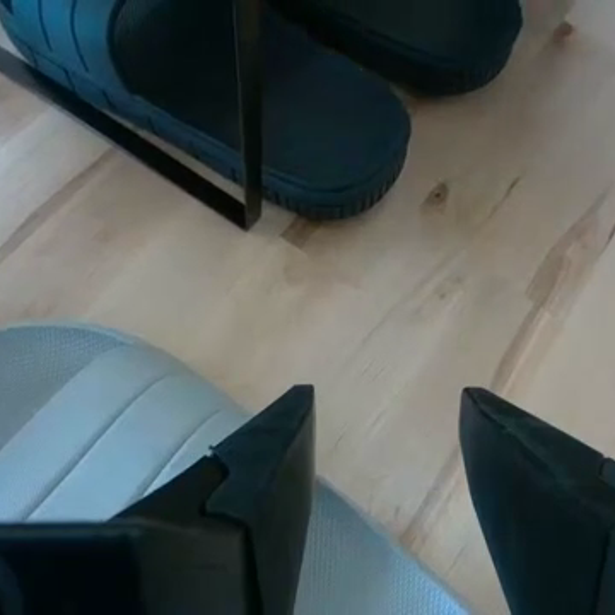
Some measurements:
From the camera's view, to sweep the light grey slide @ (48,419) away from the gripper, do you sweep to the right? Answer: no
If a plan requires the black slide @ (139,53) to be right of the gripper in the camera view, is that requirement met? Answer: no
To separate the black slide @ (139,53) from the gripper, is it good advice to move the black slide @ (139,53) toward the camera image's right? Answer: no
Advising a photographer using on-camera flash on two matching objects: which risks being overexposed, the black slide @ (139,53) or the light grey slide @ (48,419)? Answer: the light grey slide
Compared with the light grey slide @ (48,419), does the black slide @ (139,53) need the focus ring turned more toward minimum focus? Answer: no
